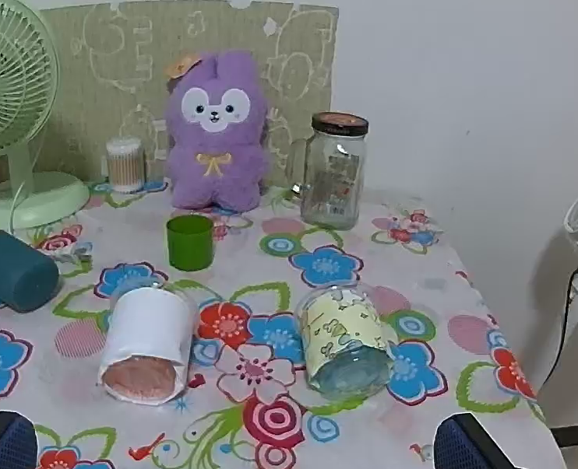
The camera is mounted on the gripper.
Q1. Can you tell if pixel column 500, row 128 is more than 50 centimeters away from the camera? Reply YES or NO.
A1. YES

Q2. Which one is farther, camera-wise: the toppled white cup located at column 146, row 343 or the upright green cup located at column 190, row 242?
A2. the upright green cup

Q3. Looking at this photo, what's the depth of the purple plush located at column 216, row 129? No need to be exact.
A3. 62 centimeters

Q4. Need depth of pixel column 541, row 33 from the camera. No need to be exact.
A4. 66 centimeters

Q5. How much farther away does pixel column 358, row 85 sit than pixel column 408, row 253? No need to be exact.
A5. 10 centimeters

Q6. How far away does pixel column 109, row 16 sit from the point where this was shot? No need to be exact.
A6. 63 centimeters

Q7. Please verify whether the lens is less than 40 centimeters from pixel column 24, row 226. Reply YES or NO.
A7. NO

